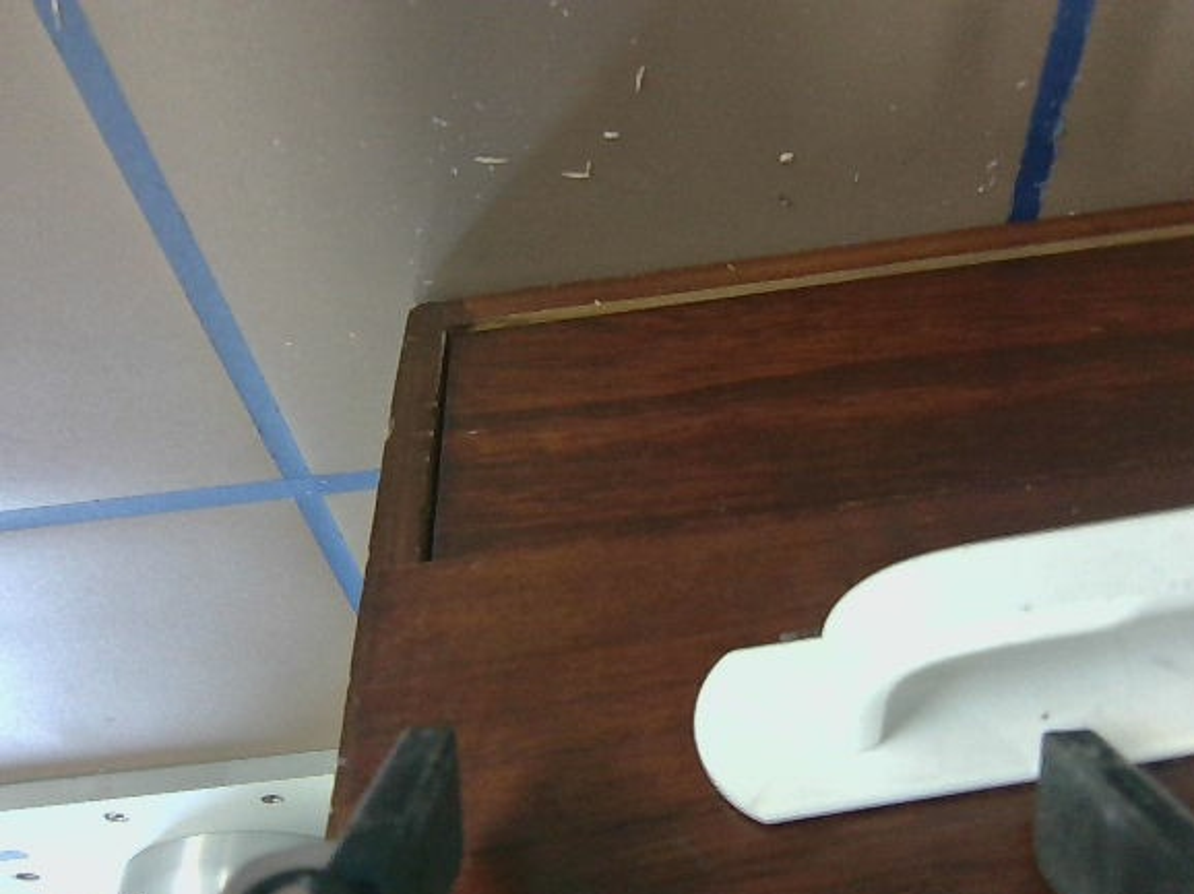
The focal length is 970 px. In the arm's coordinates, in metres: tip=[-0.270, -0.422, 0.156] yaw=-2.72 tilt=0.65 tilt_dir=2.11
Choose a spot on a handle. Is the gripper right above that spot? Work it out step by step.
Handle: at (1035, 661)
Going straight down, the gripper lands at: (670, 189)
Offset right in the picture ≈ 0.047 m
Offset up in the picture ≈ 0.009 m (measured in the arm's xy plane; from this camera angle, the point appears below the landing spot)
Picture right, in the arm's axes = (cos(yaw), sin(yaw)) = (cos(-2.72), sin(-2.72)) = (-0.912, -0.409)
Picture up, in the arm's axes = (-sin(yaw), cos(yaw)) = (0.409, -0.912)
Move = offset right · picture right + offset up · picture up = 0.047 · (-0.912, -0.409) + 0.009 · (0.409, -0.912) = (-0.039, -0.027) m
New position = tip + move = (-0.270, -0.422) + (-0.039, -0.027) = (-0.309, -0.449) m
Length of the move = √((-0.039)² + (-0.027)²) = 0.047 m
Lined up (within 0.02 m)? 0.047 ≥ 0.02, so no
